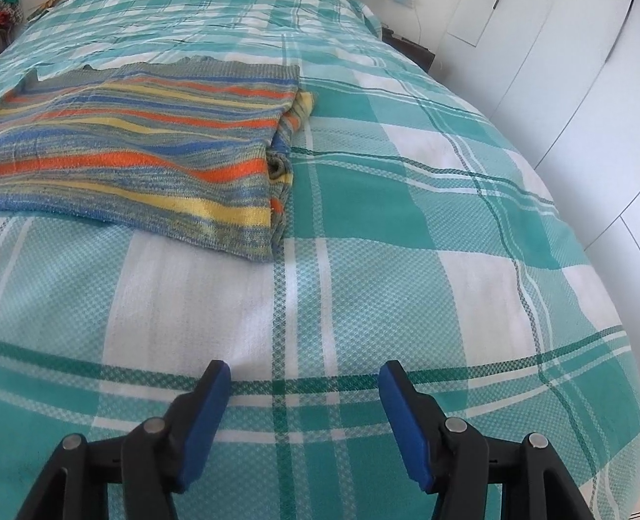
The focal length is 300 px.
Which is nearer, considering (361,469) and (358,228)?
(361,469)

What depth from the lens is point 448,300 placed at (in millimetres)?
147

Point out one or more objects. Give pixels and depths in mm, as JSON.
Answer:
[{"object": "bedspread", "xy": [396, 246], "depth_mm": 161}]

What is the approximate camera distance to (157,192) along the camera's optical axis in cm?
13.5

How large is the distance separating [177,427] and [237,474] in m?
0.030

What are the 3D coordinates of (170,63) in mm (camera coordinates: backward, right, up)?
(-263, -168, 237)

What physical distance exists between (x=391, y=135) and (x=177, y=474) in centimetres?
27.5

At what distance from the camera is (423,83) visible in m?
0.414

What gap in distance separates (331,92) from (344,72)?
9.4 cm

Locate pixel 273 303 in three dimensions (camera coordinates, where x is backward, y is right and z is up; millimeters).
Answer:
(-120, -19, -18)

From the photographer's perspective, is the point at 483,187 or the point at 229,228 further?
the point at 483,187

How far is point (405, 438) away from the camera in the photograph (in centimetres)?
7.6

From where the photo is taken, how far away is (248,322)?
11.2 cm

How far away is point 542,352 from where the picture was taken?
0.144 metres

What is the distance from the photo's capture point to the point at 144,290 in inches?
4.20

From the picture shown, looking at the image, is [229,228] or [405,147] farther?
[405,147]

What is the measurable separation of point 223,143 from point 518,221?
0.777ft

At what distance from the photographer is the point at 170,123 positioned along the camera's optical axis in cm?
18.2
